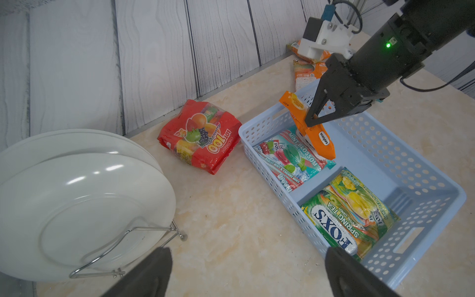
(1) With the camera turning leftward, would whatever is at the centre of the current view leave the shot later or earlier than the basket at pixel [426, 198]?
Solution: later
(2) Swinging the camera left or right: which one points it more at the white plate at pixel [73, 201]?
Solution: left
